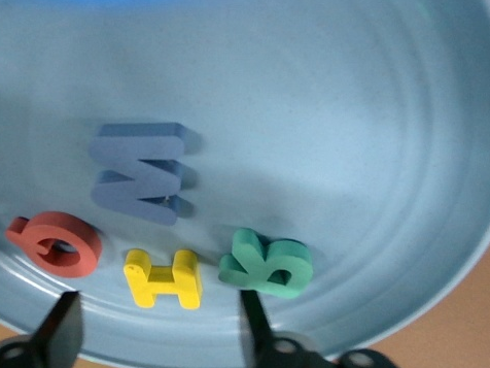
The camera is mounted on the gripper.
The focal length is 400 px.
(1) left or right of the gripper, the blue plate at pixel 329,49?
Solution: right
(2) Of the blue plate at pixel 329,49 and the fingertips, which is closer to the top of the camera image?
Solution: the blue plate at pixel 329,49
